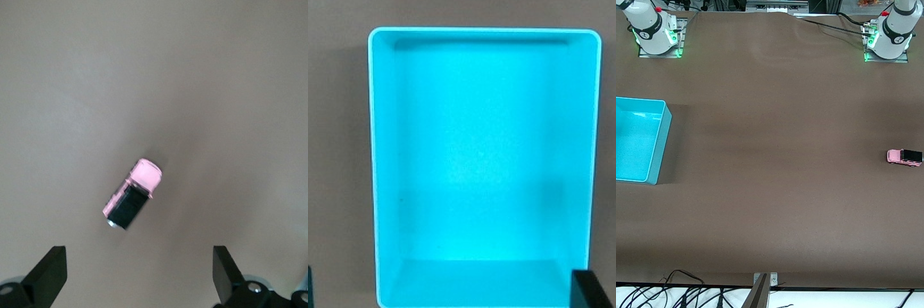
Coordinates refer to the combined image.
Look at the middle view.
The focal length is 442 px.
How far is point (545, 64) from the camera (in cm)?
55.0
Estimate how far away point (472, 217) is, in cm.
57.6
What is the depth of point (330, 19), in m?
0.54
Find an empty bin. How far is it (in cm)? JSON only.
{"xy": [485, 175], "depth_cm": 56.8}
